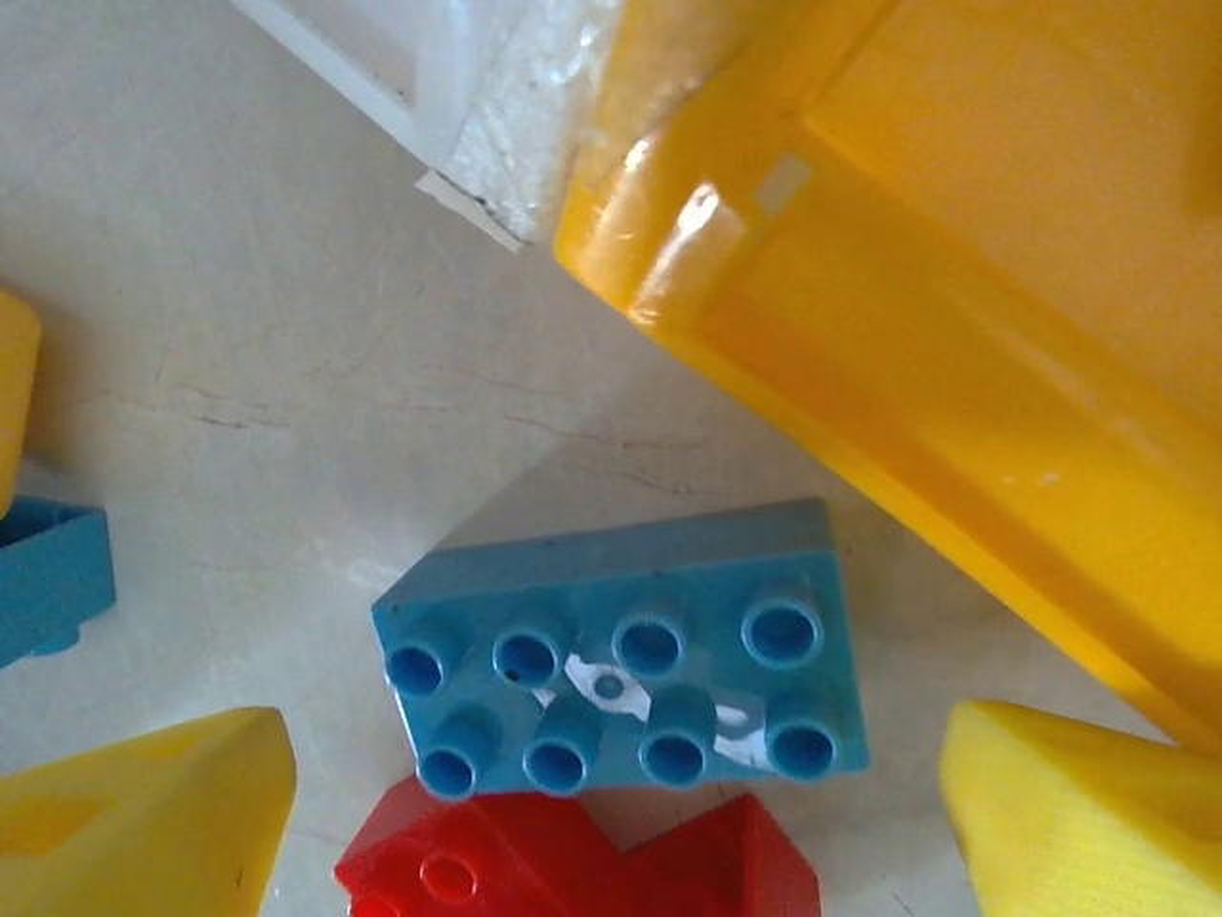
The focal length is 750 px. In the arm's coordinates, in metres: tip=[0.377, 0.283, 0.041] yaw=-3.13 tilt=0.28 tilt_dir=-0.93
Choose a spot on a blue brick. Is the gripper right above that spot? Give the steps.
Blue brick: pixel (621, 669)
Spot straight below the gripper: (621, 718)
Gap right in the image ≈ 0.000 m
Gap up in the image ≈ 0.007 m
Image right, in the arm's axes = (cos(yaw), sin(yaw)) = (cos(-3.13), sin(-3.13)) = (-1.000, -0.012)
Image up, in the arm's axes = (-sin(yaw), cos(yaw)) = (0.012, -1.000)
Move = gap right · image right + gap up · image up = 0.000 · (-1.000, -0.012) + 0.007 · (0.012, -1.000) = (0.000, -0.007) m
Goal = tip + move = (0.377, 0.283) + (0.000, -0.007) = (0.377, 0.276) m
Length of the move = √(0.000² + (-0.007)²) = 0.007 m
Lined up (within 0.02 m)? 0.007 < 0.02, so yes
